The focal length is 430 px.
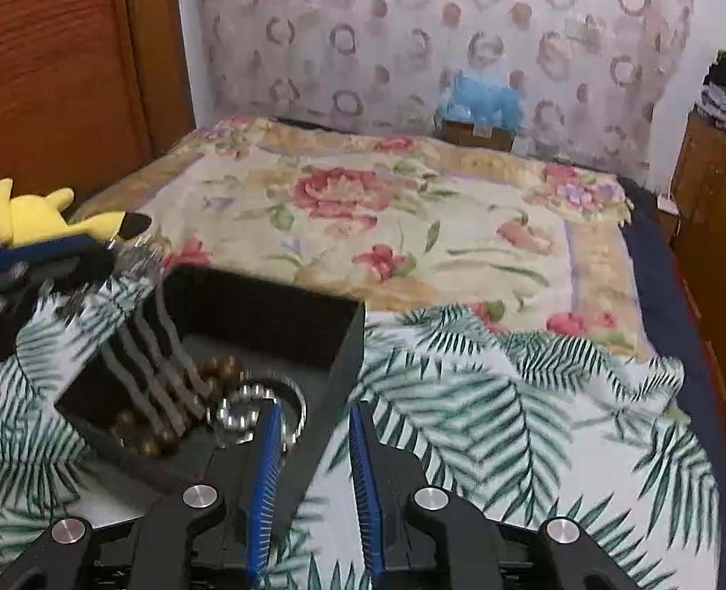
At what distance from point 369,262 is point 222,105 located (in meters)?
1.79

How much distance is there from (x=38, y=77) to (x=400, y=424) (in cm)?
115.4

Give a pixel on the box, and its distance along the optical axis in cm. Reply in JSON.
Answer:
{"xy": [261, 320], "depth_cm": 26.5}

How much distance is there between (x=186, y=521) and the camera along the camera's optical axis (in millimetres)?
66

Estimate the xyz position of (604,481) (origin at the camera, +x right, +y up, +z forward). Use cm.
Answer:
(14.5, -10.7, 20.9)

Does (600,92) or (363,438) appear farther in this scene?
(600,92)

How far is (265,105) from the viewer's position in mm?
2063

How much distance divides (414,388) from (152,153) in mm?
1350

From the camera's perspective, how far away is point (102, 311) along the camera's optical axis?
31.0 centimetres

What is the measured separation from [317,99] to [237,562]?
216.7 cm

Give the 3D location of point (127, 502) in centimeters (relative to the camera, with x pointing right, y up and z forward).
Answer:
(-12.9, -11.6, 19.5)

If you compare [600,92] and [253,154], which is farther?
[600,92]

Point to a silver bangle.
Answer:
[247, 393]

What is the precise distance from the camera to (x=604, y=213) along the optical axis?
103.6cm

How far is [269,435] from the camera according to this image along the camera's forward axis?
101 mm

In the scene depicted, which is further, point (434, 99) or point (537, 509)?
point (434, 99)

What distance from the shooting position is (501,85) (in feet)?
5.56

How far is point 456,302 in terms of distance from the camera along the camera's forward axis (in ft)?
2.44

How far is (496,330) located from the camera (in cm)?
67.9

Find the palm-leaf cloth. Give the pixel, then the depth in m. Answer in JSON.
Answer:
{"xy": [493, 418], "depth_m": 0.246}
